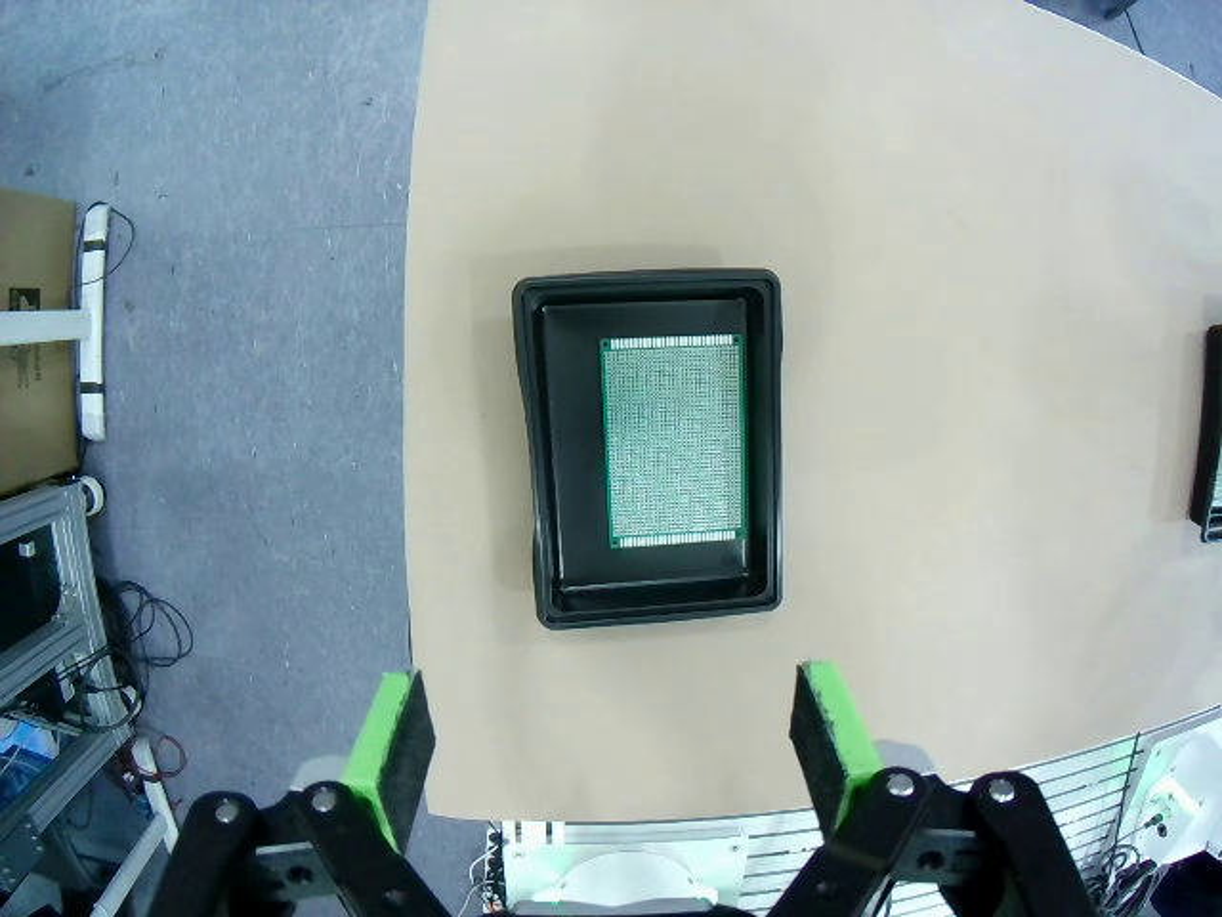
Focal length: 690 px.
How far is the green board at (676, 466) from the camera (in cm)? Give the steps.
Actual size ≈ 12.0 cm
Edge pixels: (671, 336), (679, 544)
Apparent size = √((679 - 671)² + (544 - 336)²) = 208 px
Distance = focal length · actual size / apparent size = 690 · 12.0 / 208 = 39.8 cm
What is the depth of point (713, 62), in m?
0.349
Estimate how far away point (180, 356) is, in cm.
117.6
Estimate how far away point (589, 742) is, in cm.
42.5
